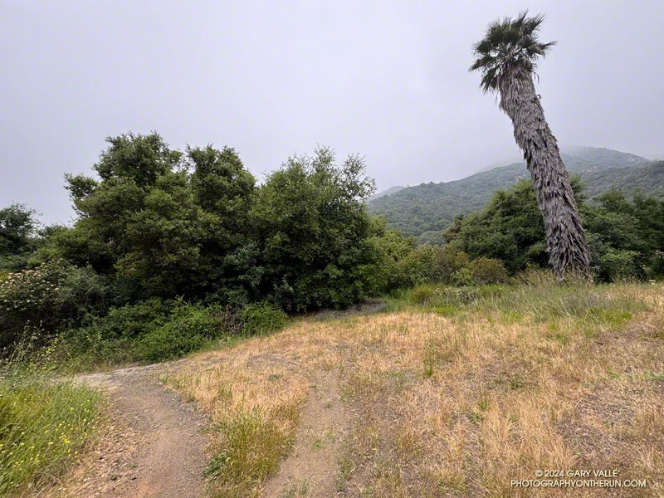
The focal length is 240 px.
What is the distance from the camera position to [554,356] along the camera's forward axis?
381 centimetres

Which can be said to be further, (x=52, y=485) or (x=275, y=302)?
(x=275, y=302)

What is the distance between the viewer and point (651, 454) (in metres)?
1.94

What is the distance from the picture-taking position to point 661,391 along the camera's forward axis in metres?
2.65

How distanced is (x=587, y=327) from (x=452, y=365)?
9.27ft

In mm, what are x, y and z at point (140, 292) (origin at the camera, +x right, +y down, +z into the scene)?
(-7491, 1706, 9430)

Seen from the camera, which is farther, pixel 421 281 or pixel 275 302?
pixel 421 281

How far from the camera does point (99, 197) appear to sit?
28.3ft

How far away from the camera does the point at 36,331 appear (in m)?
7.40

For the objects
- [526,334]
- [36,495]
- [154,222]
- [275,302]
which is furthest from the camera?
[275,302]

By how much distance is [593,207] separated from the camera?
50.9 feet

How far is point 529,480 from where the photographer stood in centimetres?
192

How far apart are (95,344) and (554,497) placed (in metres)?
10.1

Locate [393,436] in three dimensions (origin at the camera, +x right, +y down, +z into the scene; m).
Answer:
(0.67, 2.06, 2.64)

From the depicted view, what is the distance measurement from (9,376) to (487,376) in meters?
6.96

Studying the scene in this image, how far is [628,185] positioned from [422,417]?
52.0m

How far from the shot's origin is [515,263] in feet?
46.2

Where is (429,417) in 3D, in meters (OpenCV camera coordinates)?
(1.15, 1.99, 2.84)

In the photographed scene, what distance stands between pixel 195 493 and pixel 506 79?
14.9 m

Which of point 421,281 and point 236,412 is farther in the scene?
point 421,281

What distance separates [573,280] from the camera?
7727mm

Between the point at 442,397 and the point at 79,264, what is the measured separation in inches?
562

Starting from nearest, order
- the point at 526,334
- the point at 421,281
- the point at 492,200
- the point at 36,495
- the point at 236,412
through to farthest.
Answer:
1. the point at 36,495
2. the point at 236,412
3. the point at 526,334
4. the point at 421,281
5. the point at 492,200
